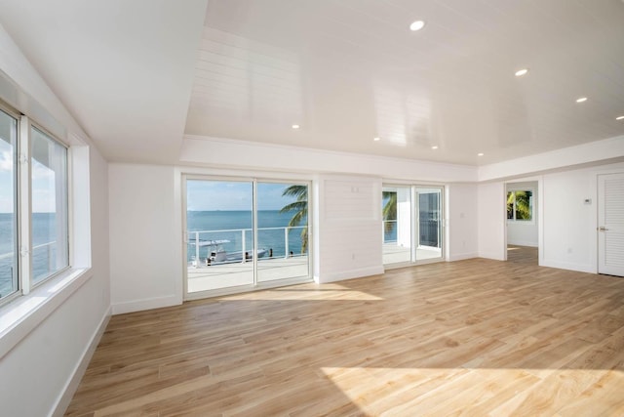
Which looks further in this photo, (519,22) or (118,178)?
(118,178)

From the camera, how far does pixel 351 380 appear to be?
218 centimetres

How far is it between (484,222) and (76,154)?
8605 mm

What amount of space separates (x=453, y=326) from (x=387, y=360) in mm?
1175

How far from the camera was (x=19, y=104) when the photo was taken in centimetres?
160

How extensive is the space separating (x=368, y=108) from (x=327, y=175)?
2319 mm

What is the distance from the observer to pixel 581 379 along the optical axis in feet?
7.06

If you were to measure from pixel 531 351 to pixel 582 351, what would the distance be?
0.46 m

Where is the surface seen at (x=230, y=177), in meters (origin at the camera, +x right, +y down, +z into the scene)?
(-1.37, -0.53, 4.57)

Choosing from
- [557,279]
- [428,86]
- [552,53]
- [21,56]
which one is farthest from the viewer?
[557,279]

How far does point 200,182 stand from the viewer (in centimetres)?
439

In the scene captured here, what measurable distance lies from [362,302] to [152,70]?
371 cm

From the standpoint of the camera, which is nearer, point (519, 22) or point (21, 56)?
point (21, 56)

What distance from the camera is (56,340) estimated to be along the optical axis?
1857 millimetres

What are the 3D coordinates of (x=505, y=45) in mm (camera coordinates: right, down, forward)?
(1382, -1163, 1933)

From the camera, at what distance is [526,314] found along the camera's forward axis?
3.45 metres

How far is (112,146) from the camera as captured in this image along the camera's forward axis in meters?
2.97

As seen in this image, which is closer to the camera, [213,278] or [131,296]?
[131,296]

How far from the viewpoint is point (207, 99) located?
8.68ft

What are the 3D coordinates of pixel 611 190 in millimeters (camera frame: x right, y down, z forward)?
(5917, -346, 5340)

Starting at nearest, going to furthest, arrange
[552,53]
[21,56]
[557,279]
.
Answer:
[21,56], [552,53], [557,279]

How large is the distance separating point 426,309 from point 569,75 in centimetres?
297

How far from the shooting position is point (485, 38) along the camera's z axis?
1.85 meters
